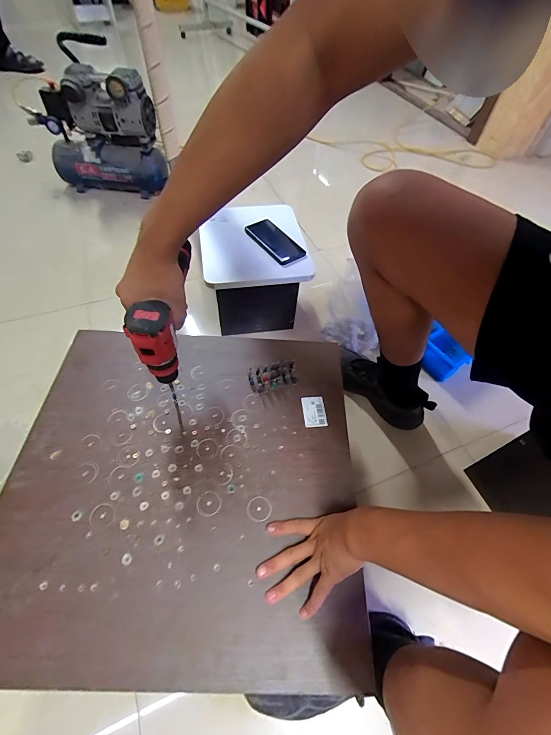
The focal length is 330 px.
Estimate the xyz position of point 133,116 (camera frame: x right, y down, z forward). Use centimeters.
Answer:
(-49.5, -87.6, 115.0)

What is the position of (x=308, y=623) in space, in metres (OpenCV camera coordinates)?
(0.043, 0.334, 0.429)

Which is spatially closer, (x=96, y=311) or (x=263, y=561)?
(x=263, y=561)

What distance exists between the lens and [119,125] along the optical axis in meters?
1.165

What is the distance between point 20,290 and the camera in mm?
1354

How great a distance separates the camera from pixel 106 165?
126.7 centimetres

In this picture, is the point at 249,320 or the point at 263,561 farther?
the point at 249,320

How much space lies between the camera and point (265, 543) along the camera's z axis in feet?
1.566

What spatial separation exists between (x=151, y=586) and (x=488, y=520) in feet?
1.374

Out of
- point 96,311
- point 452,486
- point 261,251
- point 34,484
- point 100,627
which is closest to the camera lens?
point 100,627

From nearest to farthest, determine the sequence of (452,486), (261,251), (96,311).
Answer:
1. (452,486)
2. (261,251)
3. (96,311)

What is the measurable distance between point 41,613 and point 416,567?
46.3 centimetres

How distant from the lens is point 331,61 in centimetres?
28.4

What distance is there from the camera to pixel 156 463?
0.534m

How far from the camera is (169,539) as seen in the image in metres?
0.472

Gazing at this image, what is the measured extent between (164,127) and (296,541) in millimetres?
1402

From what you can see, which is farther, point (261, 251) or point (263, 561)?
point (261, 251)

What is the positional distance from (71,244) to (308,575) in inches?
62.33

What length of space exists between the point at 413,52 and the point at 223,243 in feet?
1.992

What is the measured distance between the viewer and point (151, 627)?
416mm

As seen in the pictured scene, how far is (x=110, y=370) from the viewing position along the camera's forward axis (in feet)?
2.052

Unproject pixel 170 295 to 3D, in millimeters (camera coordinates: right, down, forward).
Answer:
(-141, -96, 439)

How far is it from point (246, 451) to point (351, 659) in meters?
0.300
